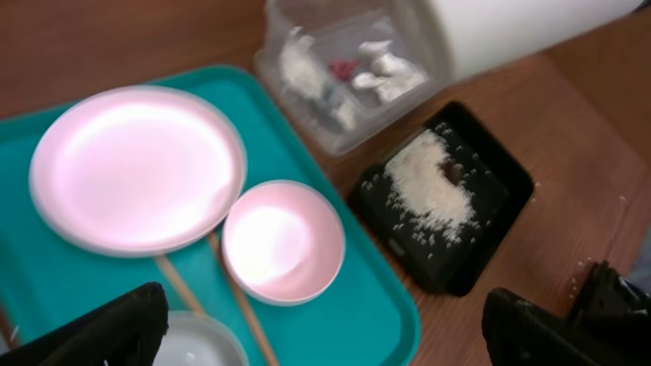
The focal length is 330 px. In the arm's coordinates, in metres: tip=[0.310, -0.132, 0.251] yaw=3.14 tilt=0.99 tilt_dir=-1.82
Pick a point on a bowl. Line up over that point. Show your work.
Bowl: pixel (198, 345)
Going straight down, the gripper lands at: (237, 337)
Offset right in the image: about -0.029 m
Offset up in the image: about -0.005 m
Image right, in the arm's axes = (cos(yaw), sin(yaw)) = (cos(3.14), sin(3.14)) = (-1.000, 0.002)
Image up, in the arm's axes = (-sin(yaw), cos(yaw)) = (-0.002, -1.000)
Move = offset right * image right + offset up * image up = -0.029 * (-1.000, 0.002) + (-0.005) * (-0.002, -1.000) = (0.029, 0.005) m
Goal = tip + move = (0.310, -0.132) + (0.029, 0.005) = (0.339, -0.127) m
Length of the move = sqrt(0.029^2 + 0.005^2) = 0.029 m
Lined up before moving (within 0.02 m)? 0.029 >= 0.02, so no
